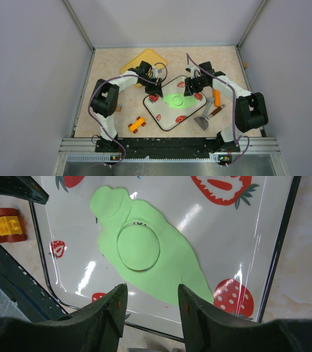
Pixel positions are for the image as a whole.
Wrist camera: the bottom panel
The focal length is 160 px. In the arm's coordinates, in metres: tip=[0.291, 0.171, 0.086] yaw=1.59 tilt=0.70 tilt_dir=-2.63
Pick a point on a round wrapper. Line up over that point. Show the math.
Round wrapper: pixel (138, 247)
Going straight down, the gripper lands at: (171, 268)
Error right in the picture ≈ -0.049 m
Error up in the picture ≈ 0.025 m
Picture right, in the arm's axes = (cos(yaw), sin(yaw)) = (cos(1.59), sin(1.59)) = (-0.019, 1.000)
Picture up, in the arm's axes = (-sin(yaw), cos(yaw)) = (-1.000, -0.019)
Move = error right × picture right + error up × picture up = -0.049 × (-0.019, 1.000) + 0.025 × (-1.000, -0.019) = (-0.024, -0.049) m
Goal = tip + move = (0.291, 0.171) + (-0.024, -0.049) = (0.267, 0.122) m
Distance to move = √((-0.024)² + (-0.049)²) = 0.055 m
Lined up before moving (within 0.02 m)? 0.055 ≥ 0.02, so no
